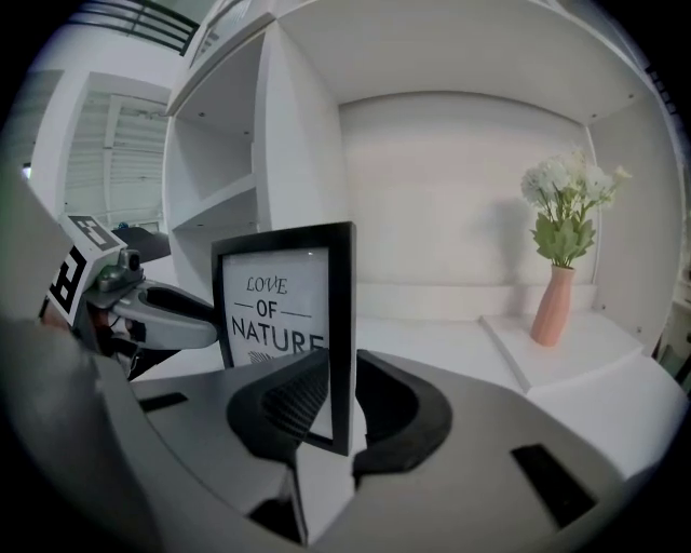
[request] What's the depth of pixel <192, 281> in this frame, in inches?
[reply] 10 inches
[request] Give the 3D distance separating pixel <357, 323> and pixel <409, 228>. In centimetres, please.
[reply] 23 centimetres
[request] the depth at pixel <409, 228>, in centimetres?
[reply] 32 centimetres
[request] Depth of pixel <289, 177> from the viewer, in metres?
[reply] 0.15 metres
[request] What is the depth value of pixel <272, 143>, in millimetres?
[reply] 121 millimetres
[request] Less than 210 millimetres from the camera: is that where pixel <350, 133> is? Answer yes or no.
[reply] no
